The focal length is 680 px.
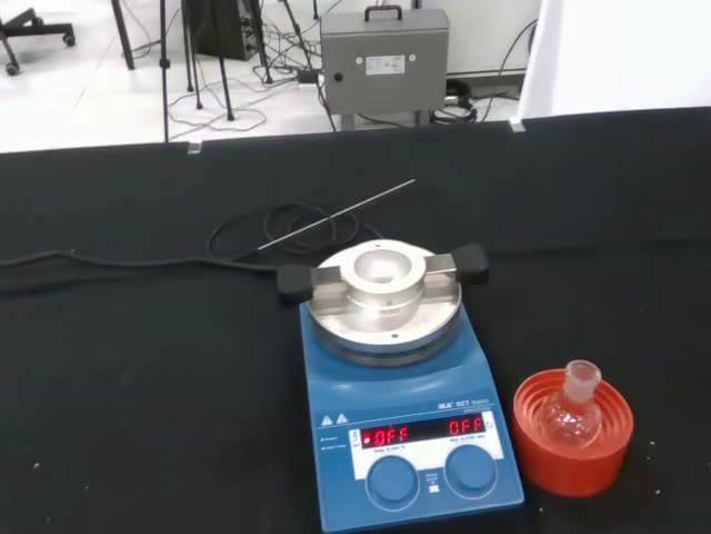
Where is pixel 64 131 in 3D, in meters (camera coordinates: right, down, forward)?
(-1.139, -0.529, 2.656)

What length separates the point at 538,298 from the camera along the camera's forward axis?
0.743m

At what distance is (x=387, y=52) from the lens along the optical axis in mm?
2217

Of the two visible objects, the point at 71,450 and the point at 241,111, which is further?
the point at 241,111

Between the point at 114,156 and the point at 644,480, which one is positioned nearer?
the point at 644,480

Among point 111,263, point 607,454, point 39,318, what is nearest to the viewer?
point 607,454

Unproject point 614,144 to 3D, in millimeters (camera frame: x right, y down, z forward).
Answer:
(377, -183, 1006)

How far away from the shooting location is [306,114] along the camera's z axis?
272.2 centimetres

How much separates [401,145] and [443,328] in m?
0.492

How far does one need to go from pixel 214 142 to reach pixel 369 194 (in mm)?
280

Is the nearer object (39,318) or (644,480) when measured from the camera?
(644,480)

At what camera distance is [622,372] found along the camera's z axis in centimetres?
65.8

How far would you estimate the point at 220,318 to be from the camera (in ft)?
2.404

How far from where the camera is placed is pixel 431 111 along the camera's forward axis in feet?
8.092

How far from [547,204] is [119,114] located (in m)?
2.299

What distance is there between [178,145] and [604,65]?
116.5 centimetres

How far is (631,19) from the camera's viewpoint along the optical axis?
159.5 centimetres

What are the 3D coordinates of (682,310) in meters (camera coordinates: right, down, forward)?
(0.342, 0.045, 0.723)

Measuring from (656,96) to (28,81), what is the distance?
2632 mm

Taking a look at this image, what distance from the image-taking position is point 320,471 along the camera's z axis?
20.97 inches

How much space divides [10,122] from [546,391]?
2726 millimetres

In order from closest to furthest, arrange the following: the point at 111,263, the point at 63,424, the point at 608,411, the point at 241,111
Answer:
the point at 608,411 → the point at 63,424 → the point at 111,263 → the point at 241,111

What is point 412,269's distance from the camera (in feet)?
1.970
